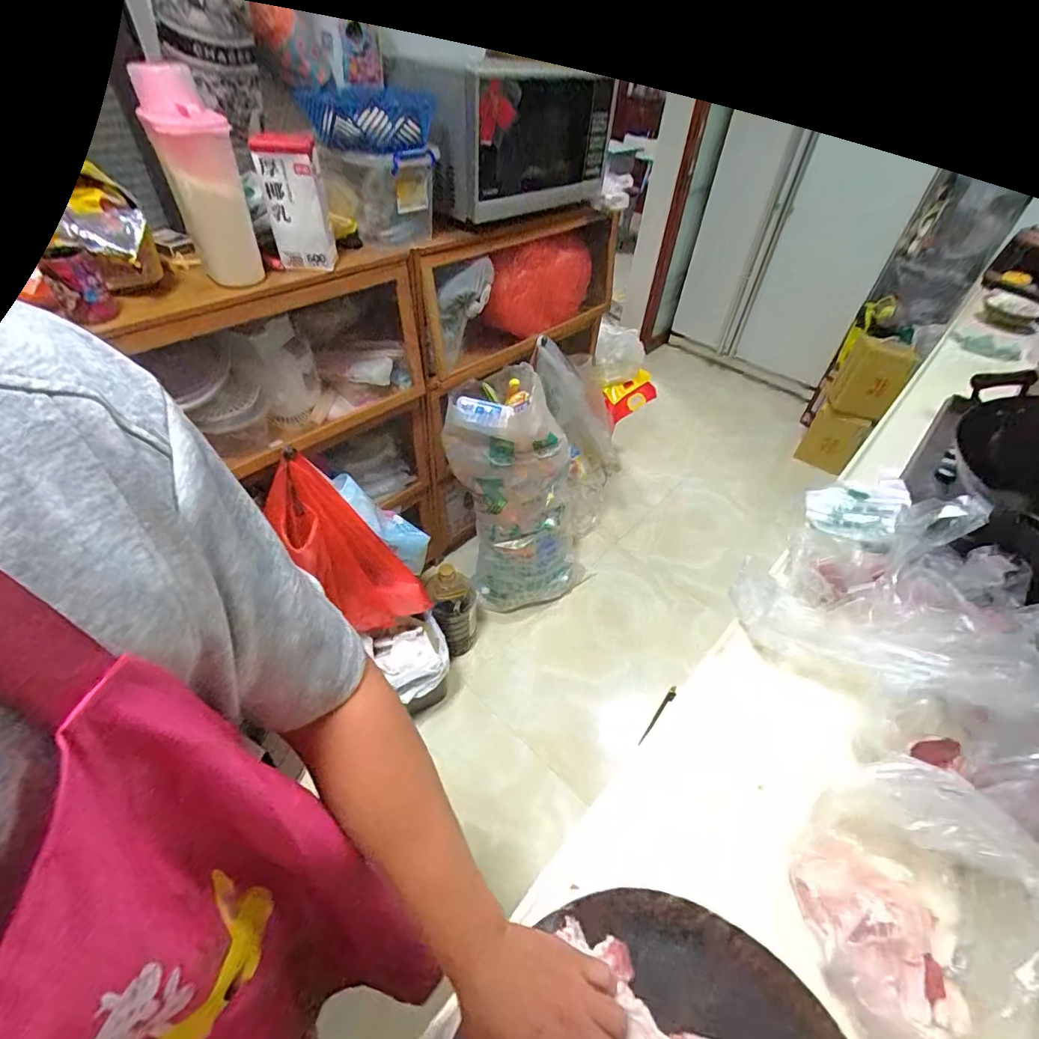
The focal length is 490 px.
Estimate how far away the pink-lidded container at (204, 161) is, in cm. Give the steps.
Edges: (157, 62), (254, 285)
Actual size ≈ 38.5 cm
Apparent size = √((254 − 157)² + (285 − 62)²) = 243 px
Depth = focal length × actual size ÷ apparent size = 490 × 38.5 ÷ 243 = 77.6 cm
